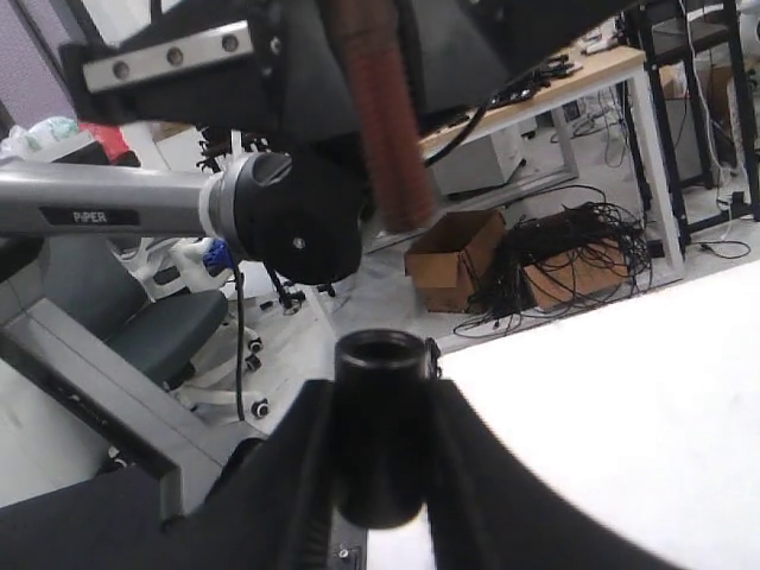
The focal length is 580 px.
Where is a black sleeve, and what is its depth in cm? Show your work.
Location: (381, 456)
Edges: (380, 529), (387, 330)
Size in the image = sqrt((387 - 380)^2 + (529 - 330)^2) = 199 px
Physical size ≈ 3.6 cm
Depth = focal length * physical size / size in the image = 580 * 3.6 / 199 = 10.5 cm
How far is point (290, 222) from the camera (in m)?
0.248
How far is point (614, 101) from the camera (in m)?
3.154
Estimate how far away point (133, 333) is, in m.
2.208
